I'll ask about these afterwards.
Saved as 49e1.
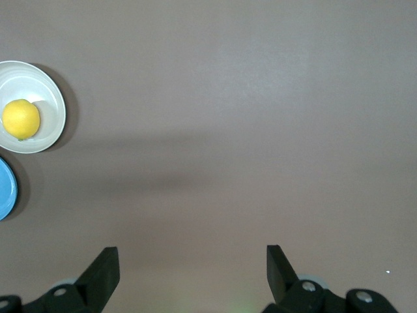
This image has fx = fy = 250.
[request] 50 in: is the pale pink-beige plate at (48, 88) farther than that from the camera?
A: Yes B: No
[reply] B
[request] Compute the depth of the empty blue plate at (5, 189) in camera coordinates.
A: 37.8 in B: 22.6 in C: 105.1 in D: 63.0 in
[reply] B
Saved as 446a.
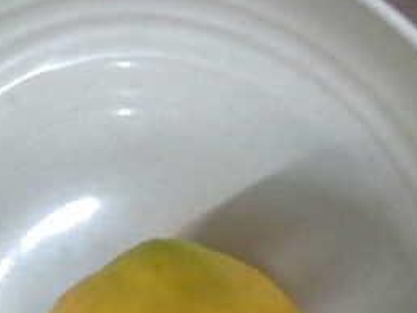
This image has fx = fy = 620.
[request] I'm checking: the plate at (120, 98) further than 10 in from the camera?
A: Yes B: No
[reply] B
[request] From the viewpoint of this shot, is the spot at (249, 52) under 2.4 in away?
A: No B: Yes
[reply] A
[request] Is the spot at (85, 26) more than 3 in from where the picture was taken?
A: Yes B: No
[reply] A
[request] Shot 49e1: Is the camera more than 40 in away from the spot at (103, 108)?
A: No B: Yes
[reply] A
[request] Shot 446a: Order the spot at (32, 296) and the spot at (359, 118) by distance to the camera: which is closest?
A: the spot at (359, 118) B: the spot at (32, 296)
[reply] A
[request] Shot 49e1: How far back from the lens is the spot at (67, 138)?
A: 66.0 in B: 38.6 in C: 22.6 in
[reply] C
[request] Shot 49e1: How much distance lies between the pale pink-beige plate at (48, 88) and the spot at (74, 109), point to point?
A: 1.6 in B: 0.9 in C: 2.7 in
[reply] C
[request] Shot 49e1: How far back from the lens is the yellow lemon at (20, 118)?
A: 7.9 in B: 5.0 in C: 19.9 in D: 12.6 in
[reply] C
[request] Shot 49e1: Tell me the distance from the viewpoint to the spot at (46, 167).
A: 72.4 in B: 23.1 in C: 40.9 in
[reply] B
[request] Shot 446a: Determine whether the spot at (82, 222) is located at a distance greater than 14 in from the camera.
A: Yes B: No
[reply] B
